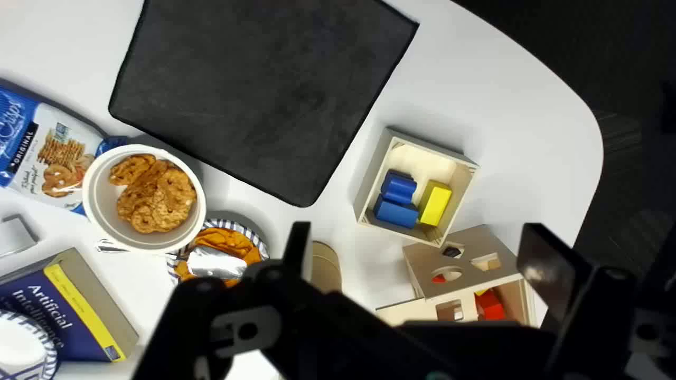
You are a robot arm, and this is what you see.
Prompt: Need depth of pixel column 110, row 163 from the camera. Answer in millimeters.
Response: 507 mm

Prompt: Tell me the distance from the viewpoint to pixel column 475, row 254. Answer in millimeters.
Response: 580 mm

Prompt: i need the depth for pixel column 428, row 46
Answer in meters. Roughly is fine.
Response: 0.53 m

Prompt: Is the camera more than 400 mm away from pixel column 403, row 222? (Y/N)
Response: Y

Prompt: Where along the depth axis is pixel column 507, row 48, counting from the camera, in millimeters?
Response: 537 mm

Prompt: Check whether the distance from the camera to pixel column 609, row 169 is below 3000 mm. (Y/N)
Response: Y

